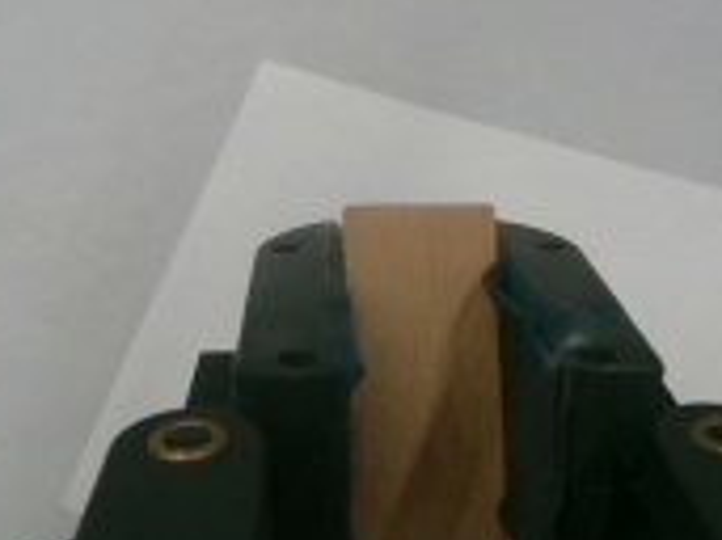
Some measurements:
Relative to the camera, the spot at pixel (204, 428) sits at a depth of 0.079 m.
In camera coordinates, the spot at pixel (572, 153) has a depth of 0.185 m.
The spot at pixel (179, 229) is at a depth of 0.182 m.
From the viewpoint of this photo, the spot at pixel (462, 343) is 0.103 m away.
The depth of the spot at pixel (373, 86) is 0.194 m.
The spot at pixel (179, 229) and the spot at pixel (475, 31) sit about 0.075 m from each other.
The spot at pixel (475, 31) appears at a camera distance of 0.198 m.
